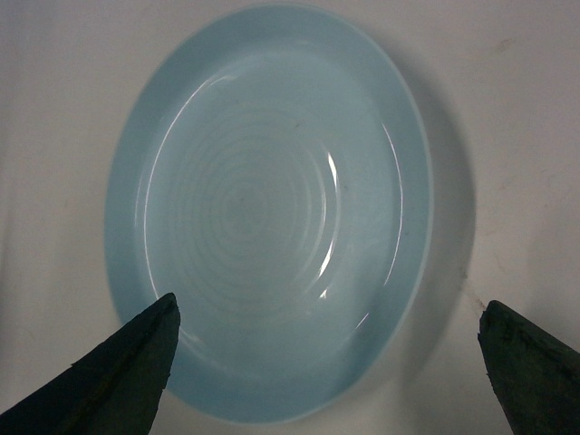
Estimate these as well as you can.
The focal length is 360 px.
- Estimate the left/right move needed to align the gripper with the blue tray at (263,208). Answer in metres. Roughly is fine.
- Should be 0.03 metres to the left.
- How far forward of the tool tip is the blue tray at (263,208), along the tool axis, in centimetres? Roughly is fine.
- I'd say 7 centimetres.
